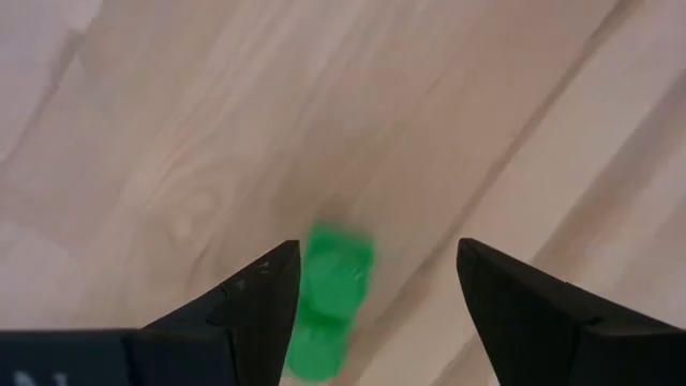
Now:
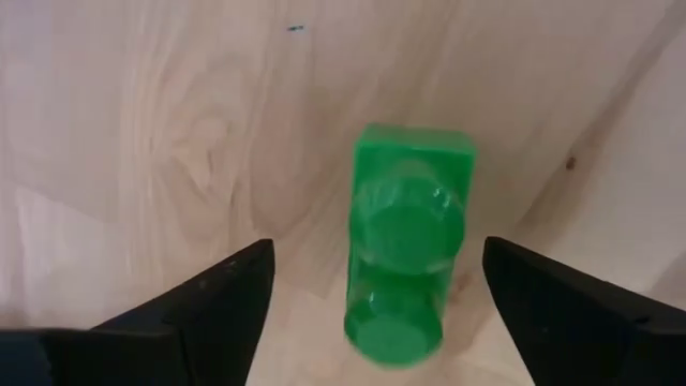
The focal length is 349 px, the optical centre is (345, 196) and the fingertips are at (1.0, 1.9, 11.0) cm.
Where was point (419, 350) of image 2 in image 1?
[327, 370]
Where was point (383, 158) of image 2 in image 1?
[325, 246]
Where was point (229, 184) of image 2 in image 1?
[204, 241]
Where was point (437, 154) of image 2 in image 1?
[356, 249]
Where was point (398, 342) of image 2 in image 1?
[320, 363]
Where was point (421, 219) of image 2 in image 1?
[343, 283]
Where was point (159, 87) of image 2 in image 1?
[172, 166]
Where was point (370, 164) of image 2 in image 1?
[317, 248]
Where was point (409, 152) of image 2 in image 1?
[341, 245]
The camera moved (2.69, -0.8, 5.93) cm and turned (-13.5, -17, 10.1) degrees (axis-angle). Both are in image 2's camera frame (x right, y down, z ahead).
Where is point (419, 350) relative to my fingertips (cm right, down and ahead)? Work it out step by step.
Match in image 1: (327, 370)
Lens distortion: small
Corrected for the turn = (327, 370) rotated by (13.5, 17, -10.1) degrees = (452, 273)
Shift in y = 273 - 350 = -77 px
Pixels from centre = 273 - 196 = 77 px
Depth = (focal length * move down - pixels from centre * move ahead) / shift = (349 * (-0.8) - 77 * 5.93) / (-77) = (-279.2 - 456.61) / (-77) = -735.81 / (-77) = 9.6 cm
Right of the camera = (x - centre x) * depth / focal length = (419 - 345) * 9.6 / 349 = 2.0 cm
Down from the camera = (y - centre y) * depth / focal length = (350 - 196) * 9.6 / 349 = 4.2 cm
Offset = (right, down, depth) - fingertips = (2.0, 4.2, 9.6) - (1.0, 1.9, 11.0) = (1.0, 2.3, -1.4) cm
Would closing now pinch that exact spot? maybe
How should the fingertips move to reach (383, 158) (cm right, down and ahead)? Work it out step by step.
Match in image 1: (325, 246)
Lens distortion: small
Corrected for the turn = (325, 246) rotated by (13.5, 17, -10.1) degrees = (432, 157)
Shift in x = 432 - 383 = 49 px
Pixels from centre = 432 - 345 = 87 px
Depth = (focal length * move right - pixels from centre * move ahead) / shift = (349 * 2.69 - 87 * 5.93) / 49 = (938.81 - 515.91) / 49 = 422.9 / 49 = 8.6 cm
Right of the camera = (x - centre x) * depth / focal length = (383 - 345) * 8.6 / 349 = 0.9 cm
Down from the camera = (y - centre y) * depth / focal length = (158 - 196) * 8.6 / 349 = -0.9 cm
Offset = (right, down, depth) - fingertips = (0.9, -0.9, 8.6) - (1.0, 1.9, 11.0) = (-0.1, -2.8, -2.4) cm
Would closing now pinch that exact spot? no
